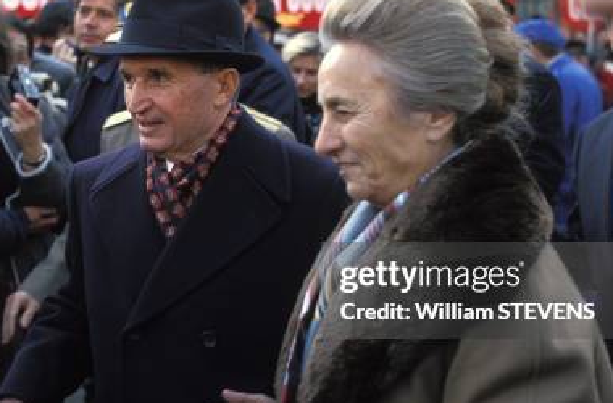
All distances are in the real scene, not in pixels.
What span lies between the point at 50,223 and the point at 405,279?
2.36 meters

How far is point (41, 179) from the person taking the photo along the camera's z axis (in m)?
3.84

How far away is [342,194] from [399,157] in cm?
71

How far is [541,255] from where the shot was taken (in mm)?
1762

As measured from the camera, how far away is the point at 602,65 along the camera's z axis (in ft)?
44.9

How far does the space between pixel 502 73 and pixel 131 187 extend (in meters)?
1.02

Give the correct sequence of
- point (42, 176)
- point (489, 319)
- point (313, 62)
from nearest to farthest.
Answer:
point (489, 319) < point (42, 176) < point (313, 62)

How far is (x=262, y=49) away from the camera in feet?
14.9

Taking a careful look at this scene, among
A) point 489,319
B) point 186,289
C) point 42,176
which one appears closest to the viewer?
point 489,319

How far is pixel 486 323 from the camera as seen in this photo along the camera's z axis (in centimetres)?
169

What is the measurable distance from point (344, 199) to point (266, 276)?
0.91 ft

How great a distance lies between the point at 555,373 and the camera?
1.63 m

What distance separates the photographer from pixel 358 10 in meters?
1.96

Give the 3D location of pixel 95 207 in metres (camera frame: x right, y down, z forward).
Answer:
(-0.51, 0.01, 2.67)

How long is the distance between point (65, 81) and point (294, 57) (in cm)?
135

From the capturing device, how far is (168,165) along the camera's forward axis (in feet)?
8.75

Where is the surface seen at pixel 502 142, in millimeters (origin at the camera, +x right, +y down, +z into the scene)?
(329, -99, 1879)

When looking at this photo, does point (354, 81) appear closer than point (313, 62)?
Yes

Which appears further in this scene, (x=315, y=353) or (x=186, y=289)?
(x=186, y=289)

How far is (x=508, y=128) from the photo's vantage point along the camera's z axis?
2009 millimetres

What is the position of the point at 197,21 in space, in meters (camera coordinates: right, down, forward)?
(-0.26, -0.43, 2.64)

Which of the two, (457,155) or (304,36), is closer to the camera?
(457,155)

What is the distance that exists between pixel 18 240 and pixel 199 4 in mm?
1455
